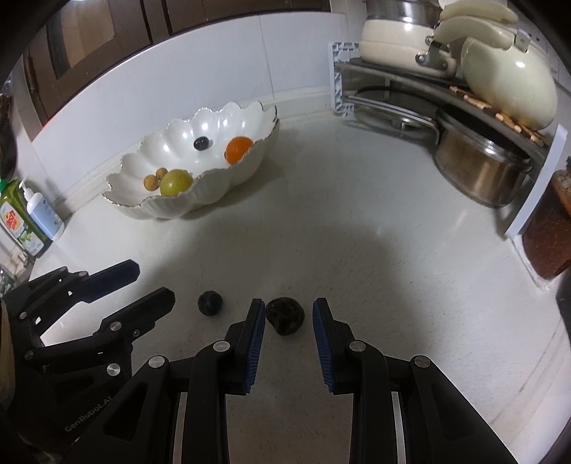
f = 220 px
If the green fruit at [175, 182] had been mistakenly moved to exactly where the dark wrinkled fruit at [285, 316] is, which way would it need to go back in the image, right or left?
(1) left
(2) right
1
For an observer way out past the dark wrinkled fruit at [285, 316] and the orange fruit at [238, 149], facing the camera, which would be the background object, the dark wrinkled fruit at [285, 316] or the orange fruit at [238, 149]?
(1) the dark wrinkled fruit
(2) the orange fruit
1
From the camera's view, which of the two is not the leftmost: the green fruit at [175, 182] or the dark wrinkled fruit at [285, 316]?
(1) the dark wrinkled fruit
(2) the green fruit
1
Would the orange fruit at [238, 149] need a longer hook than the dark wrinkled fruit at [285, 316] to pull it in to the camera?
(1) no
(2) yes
2
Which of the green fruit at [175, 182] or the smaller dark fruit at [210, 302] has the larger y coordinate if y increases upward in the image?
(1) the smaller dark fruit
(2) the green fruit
2
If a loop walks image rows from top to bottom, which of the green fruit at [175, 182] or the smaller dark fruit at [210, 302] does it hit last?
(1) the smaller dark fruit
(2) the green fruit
1
